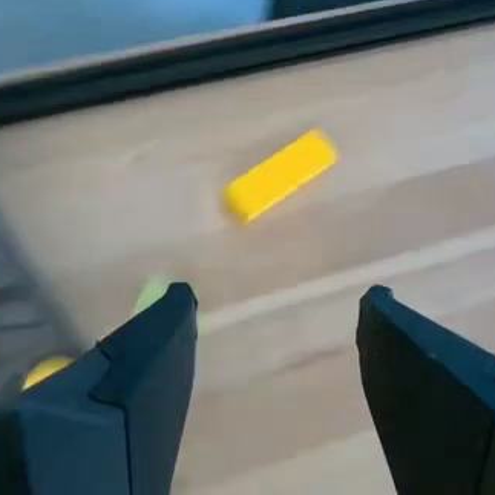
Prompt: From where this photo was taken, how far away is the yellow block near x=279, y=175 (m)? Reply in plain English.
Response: The camera sees the yellow block near x=279, y=175 at a depth of 0.314 metres.

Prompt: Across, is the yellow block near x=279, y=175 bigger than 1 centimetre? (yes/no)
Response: yes

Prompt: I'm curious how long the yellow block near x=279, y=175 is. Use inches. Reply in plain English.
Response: The overall length of the yellow block near x=279, y=175 works out to 3.3 inches.

